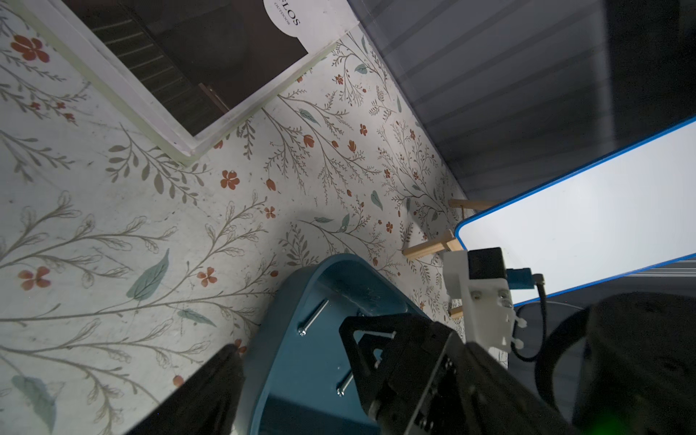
Only counting the approach direction, the thin screw near (317, 311) is forward of the fingertip plane by 12 cm.
Seen from the wrist camera, the thin screw near (317, 311) is offset from the fingertips by 3 cm to the left.
